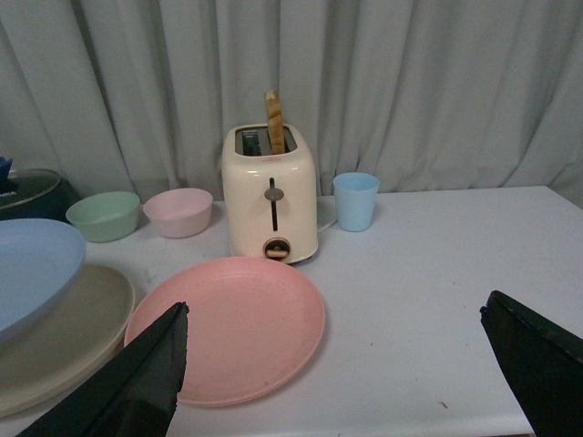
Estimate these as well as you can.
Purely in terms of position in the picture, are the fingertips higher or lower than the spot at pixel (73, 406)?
higher
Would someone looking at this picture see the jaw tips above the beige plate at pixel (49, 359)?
yes
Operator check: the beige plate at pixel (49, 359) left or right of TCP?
left
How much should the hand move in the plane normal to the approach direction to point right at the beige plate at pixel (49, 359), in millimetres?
287 to the left, 272 down
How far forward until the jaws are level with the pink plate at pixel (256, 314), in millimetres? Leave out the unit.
266
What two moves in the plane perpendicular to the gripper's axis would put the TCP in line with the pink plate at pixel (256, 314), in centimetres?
5.4 to the left, 26.4 down
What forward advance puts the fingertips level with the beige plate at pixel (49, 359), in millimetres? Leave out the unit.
202
